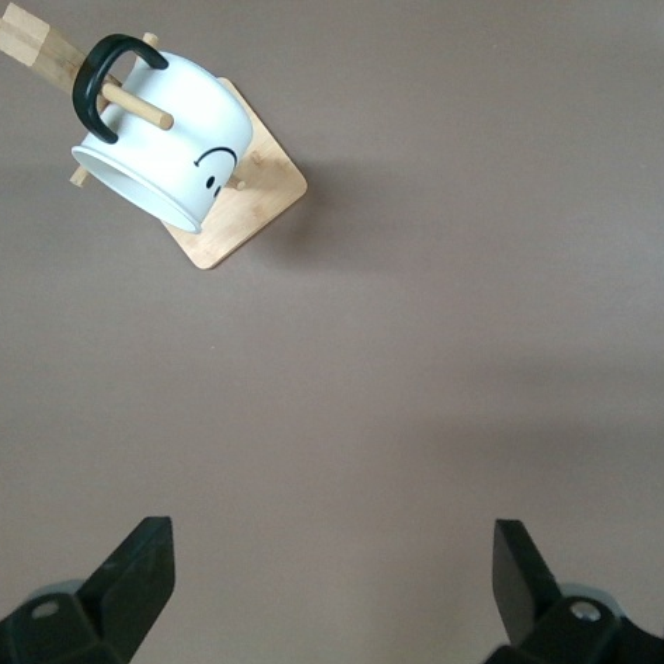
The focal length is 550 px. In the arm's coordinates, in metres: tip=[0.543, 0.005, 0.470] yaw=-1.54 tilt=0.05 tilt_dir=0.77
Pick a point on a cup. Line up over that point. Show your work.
Cup: pixel (171, 171)
Spot straight below the gripper: (375, 376)
Gap right in the image: about -0.117 m
Gap up in the image: about 0.164 m
Image right, in the arm's axes = (cos(yaw), sin(yaw)) = (cos(-1.54), sin(-1.54)) = (0.031, -1.000)
Image up, in the arm's axes = (-sin(yaw), cos(yaw)) = (1.000, 0.031)
Move = gap right * image right + gap up * image up = -0.117 * (0.031, -1.000) + 0.164 * (1.000, 0.031) = (0.160, 0.122) m
Goal = tip + move = (0.543, 0.005) + (0.160, 0.122) = (0.703, 0.127) m
Distance to move = sqrt(0.160^2 + 0.122^2) = 0.201 m
Already lined up (within 0.02 m)? 0.201 >= 0.02, so no
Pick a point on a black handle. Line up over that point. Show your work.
Black handle: pixel (115, 45)
Spot straight below the gripper: (375, 376)
Gap right in the image: about -0.135 m
Gap up in the image: about 0.228 m
Image right, in the arm's axes = (cos(yaw), sin(yaw)) = (cos(-1.54), sin(-1.54)) = (0.031, -1.000)
Image up, in the arm's axes = (-sin(yaw), cos(yaw)) = (1.000, 0.031)
Move = gap right * image right + gap up * image up = -0.135 * (0.031, -1.000) + 0.228 * (1.000, 0.031) = (0.224, 0.142) m
Goal = tip + move = (0.543, 0.005) + (0.224, 0.142) = (0.767, 0.147) m
Distance to move = sqrt(0.224^2 + 0.142^2) = 0.265 m
Already lined up (within 0.02 m)? 0.265 >= 0.02, so no
